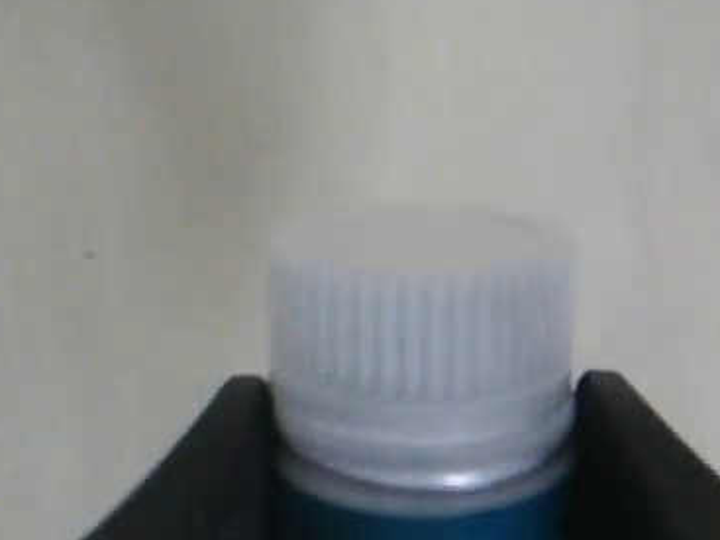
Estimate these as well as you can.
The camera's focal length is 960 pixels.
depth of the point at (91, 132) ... 14 cm
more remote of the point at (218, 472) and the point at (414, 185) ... the point at (414, 185)
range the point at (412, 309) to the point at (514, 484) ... 2 cm
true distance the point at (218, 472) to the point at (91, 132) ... 6 cm
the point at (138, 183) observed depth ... 14 cm
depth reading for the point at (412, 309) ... 10 cm
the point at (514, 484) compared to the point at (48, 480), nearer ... the point at (514, 484)
